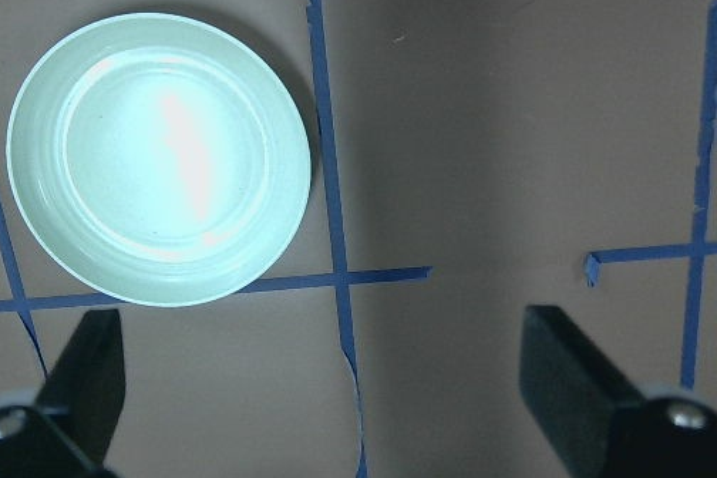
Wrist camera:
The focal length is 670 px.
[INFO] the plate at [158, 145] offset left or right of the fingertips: Left: 4 in
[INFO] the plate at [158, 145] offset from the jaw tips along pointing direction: 11 in
